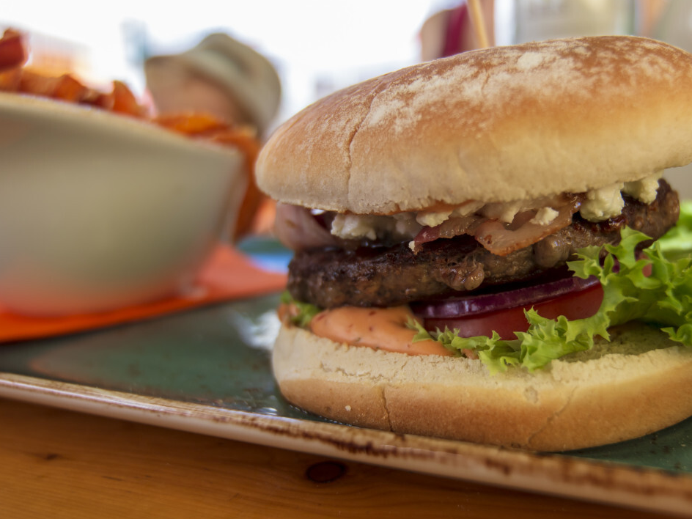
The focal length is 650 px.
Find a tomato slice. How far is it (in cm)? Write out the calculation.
Pixel: (517, 316)
Edges: (425, 328), (602, 297)
Size in the image = √((602 - 425)² + (328 - 297)²) = 180 px
Actual size ≈ 4.6 cm
Depth = focal length × actual size / size in the image = 650 × 4.6 / 180 = 16.6 cm
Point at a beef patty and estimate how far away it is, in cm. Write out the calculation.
Pixel: (457, 261)
Edges: (291, 292), (676, 215)
Size in the image = √((676 - 291)² + (292 - 215)²) = 393 px
Actual size ≈ 10.7 cm
Depth = focal length × actual size / size in the image = 650 × 10.7 / 393 = 17.7 cm
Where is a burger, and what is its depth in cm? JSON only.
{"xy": [514, 248], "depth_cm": 16.2}
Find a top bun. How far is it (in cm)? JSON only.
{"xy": [496, 127], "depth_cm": 14.5}
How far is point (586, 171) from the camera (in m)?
0.148
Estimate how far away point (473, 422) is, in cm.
15.3
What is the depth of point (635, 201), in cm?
17.8
